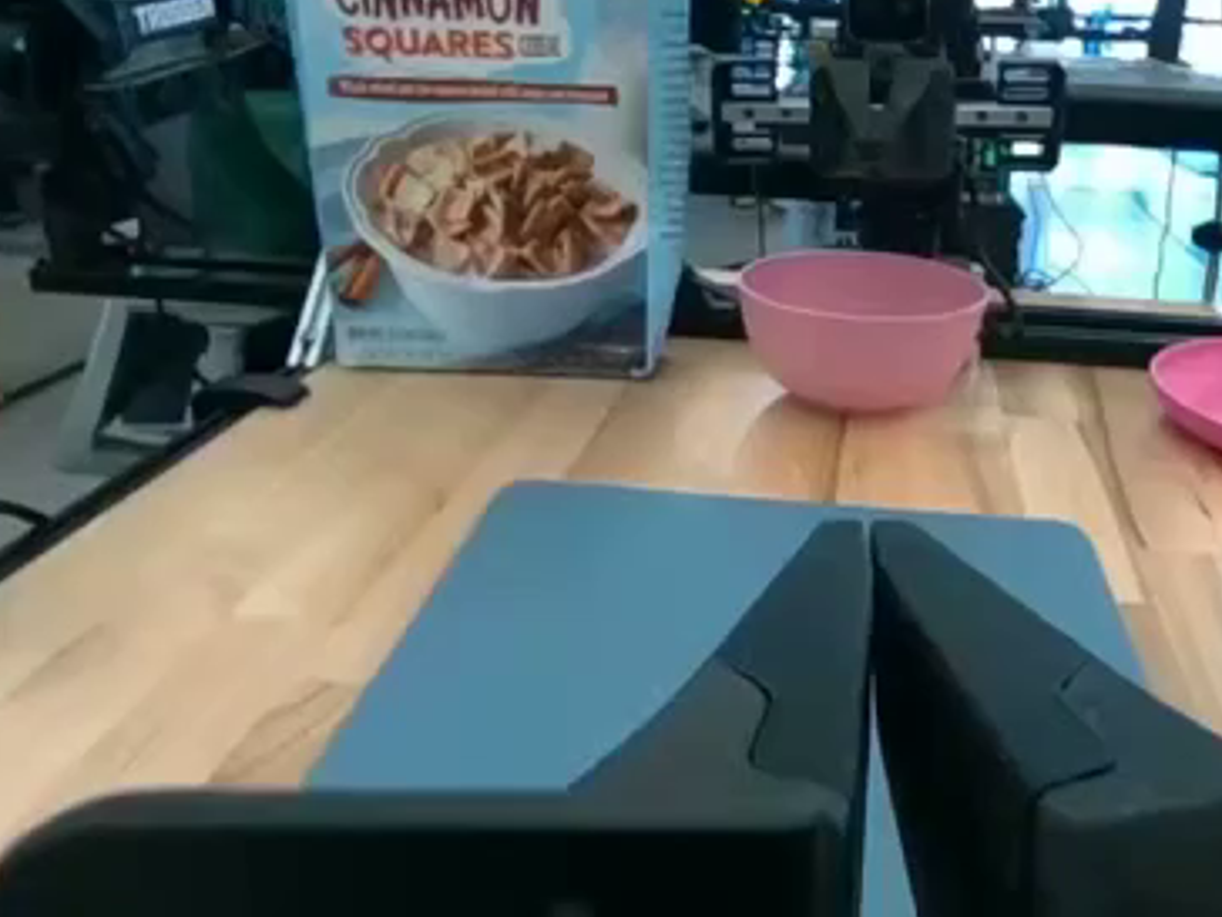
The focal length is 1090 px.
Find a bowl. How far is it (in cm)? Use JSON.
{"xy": [854, 327], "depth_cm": 59.4}
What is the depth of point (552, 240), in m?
0.65
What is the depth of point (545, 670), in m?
0.39
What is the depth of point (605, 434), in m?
0.59
